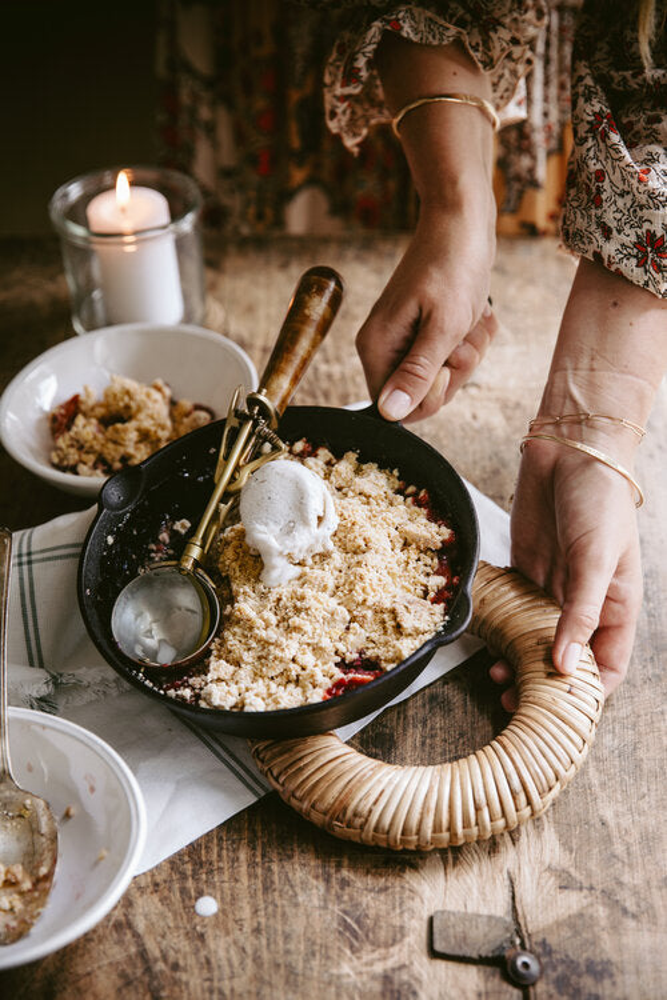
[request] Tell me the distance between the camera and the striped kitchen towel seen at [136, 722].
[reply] Approx. 705 mm.
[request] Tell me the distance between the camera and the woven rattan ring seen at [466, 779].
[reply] Approx. 640 mm.
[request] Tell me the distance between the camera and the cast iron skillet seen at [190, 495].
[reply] Approx. 749 mm.
